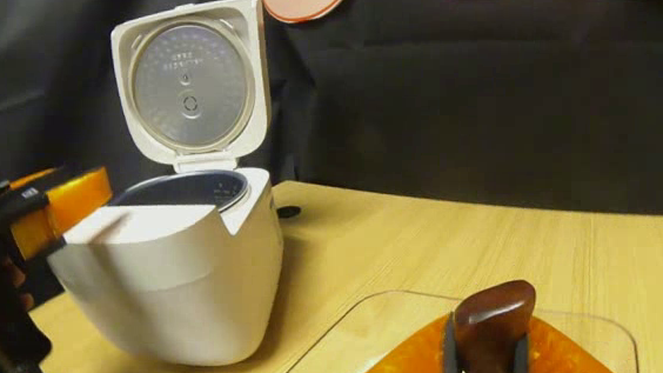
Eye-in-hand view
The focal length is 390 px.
distant one of the spoon at (493,332), the spot at (509,224): the spot at (509,224)
distant one of the spot at (310,113), the table at (618,272): the spot at (310,113)
distant one of the spot at (276,42), the spot at (239,342): the spot at (276,42)
distant one of the spot at (317,331), the spot at (558,232): the spot at (558,232)
depth to the spot at (455,60): 468 millimeters
distance from the spoon at (493,332) to the table at (618,272): 372 millimeters
